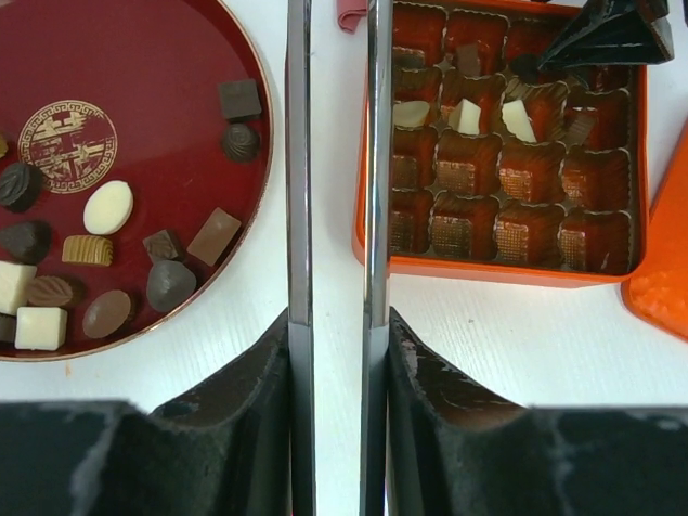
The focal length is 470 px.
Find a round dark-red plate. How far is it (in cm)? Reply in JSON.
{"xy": [120, 60], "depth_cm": 34.6}
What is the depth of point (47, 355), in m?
0.295
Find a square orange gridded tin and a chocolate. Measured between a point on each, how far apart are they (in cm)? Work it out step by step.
Square orange gridded tin: at (516, 211), depth ≈ 32.3 cm
Chocolate: at (171, 280), depth ≈ 30.7 cm
Difference across the image ≈ 23.7 cm
Depth difference = 32.3 - 30.7 = 1.6 cm
Total distance = sqrt(difference across the image^2 + depth difference^2) = sqrt(23.7^2 + 1.6^2) = 23.8 cm
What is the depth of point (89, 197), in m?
0.331
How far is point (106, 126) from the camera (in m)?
0.339
